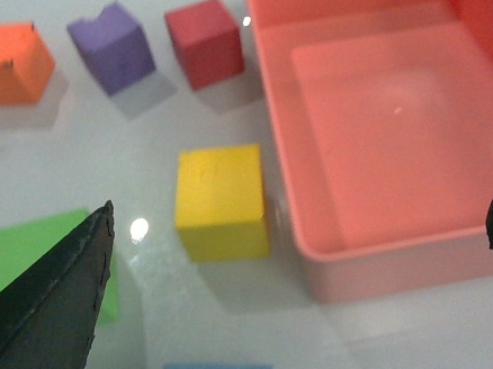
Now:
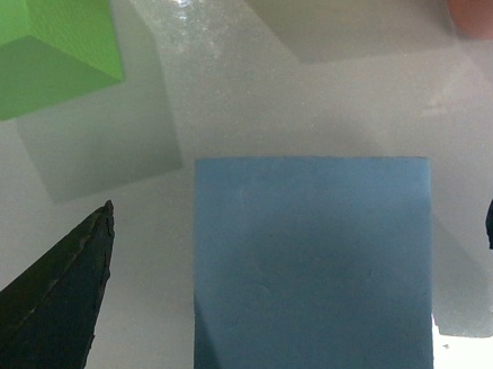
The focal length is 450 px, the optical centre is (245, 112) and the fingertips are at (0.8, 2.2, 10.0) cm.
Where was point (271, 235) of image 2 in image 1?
out of view
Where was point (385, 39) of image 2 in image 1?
[274, 302]
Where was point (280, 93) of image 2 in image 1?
[213, 333]
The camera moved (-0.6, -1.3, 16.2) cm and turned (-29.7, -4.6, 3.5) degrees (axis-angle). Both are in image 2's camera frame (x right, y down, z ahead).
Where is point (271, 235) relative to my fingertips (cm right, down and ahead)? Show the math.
In image 1: out of view, so can't triangulate
Estimated depth ≈ 10.7 cm
Right of the camera = (x - centre x) * depth / focal length = (271 - 245) * 10.7 / 450 = 0.6 cm
Down from the camera = (y - centre y) * depth / focal length = (235 - 112) * 10.7 / 450 = 2.9 cm
Offset = (right, down, depth) - fingertips = (0.6, 2.9, 10.7) - (0.8, 2.2, 10.0) = (-0.2, 0.7, 0.7) cm
Between the fingers? yes
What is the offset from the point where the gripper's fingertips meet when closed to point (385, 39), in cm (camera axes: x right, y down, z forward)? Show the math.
In image 1: (274, 302)
Lens distortion: small
Without the rotation = (274, 302) rotated by (29.7, 4.6, -3.5) degrees = (312, 56)
Disparity in x = 312 - 385 = -73 px
Pixels from centre = 312 - 245 = 67 px
Depth = (focal length * move right - pixels from centre * move ahead) / disparity = (450 * (-0.6) - 67 * 16.2) / (-73) = (-270 - 1085.4) / (-73) = -1355.4 / (-73) = 18.6 cm
Right of the camera = (x - centre x) * depth / focal length = (385 - 245) * 18.6 / 450 = 5.8 cm
Down from the camera = (y - centre y) * depth / focal length = (39 - 112) * 18.6 / 450 = -3.0 cm
Offset = (right, down, depth) - fingertips = (5.8, -3.0, 18.6) - (0.8, 2.2, 10.0) = (5.0, -5.2, 8.6) cm
Between the fingers? no
